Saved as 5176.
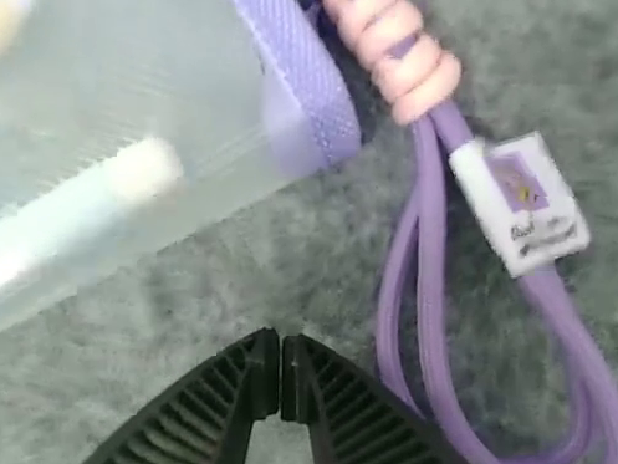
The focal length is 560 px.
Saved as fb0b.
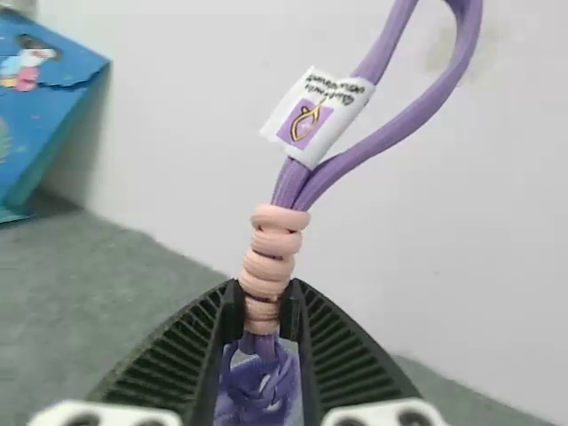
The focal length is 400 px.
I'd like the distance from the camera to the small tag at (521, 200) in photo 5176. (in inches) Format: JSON {"value_in": 4.8}
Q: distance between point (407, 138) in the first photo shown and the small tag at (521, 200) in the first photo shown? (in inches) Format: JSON {"value_in": 1.2}
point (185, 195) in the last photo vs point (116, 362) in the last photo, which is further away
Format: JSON {"value": "point (185, 195) in the last photo"}
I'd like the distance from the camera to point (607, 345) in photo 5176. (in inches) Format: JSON {"value_in": 5.1}
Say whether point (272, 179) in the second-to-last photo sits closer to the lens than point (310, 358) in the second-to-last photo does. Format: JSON {"value": false}
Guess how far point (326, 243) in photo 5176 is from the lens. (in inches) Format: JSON {"value_in": 5.3}
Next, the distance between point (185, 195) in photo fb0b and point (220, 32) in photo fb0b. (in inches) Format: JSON {"value_in": 8.6}
